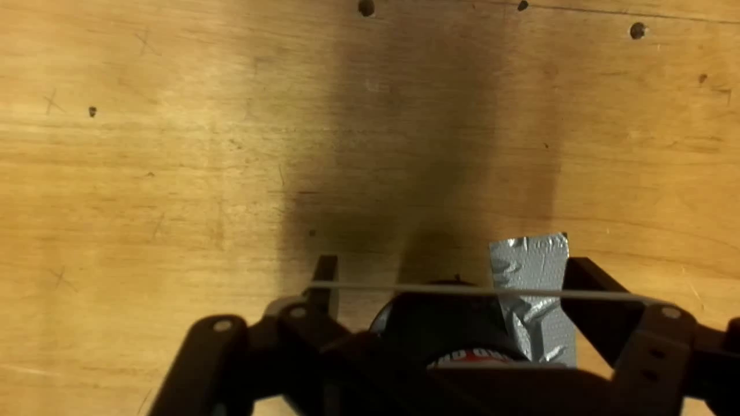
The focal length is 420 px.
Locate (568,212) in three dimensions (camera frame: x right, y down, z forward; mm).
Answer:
(121, 1, 260)

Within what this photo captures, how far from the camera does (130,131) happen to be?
252 mm

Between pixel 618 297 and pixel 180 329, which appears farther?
pixel 180 329

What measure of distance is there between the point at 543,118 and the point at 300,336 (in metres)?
0.213

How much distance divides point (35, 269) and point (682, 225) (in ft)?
1.301

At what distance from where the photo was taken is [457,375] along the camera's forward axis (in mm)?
90

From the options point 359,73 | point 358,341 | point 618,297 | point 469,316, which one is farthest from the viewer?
point 359,73

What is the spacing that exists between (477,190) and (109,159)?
221mm

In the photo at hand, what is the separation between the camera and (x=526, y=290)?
0.853 ft

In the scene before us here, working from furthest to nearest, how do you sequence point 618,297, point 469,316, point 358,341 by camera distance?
point 469,316
point 618,297
point 358,341

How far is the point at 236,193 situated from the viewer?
25.6 cm

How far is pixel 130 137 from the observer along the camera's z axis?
0.828 feet

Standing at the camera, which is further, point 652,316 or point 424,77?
point 424,77

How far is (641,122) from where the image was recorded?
259mm

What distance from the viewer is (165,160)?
0.831 ft

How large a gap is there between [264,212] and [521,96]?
6.69 inches

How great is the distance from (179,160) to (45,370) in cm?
15.5

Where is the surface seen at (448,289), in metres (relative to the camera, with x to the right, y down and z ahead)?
(0.046, 0.047, 0.250)

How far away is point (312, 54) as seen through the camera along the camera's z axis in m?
0.250

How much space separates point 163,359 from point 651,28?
0.357 m

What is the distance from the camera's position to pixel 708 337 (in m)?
0.113

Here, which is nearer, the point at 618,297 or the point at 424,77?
the point at 618,297

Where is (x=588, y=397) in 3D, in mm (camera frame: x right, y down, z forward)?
(44, 38, 86)
